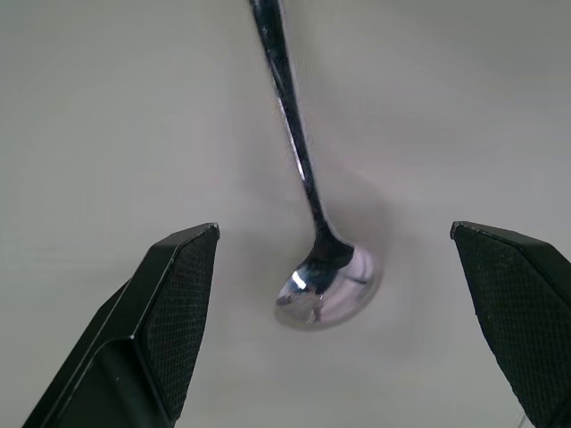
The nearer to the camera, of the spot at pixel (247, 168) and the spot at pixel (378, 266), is the spot at pixel (247, 168).
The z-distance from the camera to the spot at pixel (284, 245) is 5 inches.
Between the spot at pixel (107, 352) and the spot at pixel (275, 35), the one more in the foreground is the spot at pixel (107, 352).
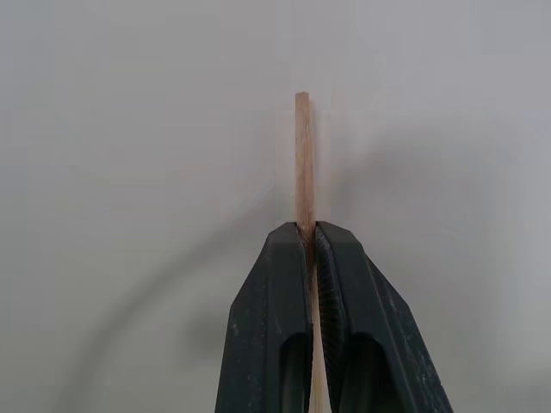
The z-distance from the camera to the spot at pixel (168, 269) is 4 inches.
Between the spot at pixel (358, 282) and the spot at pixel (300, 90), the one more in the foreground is the spot at pixel (358, 282).
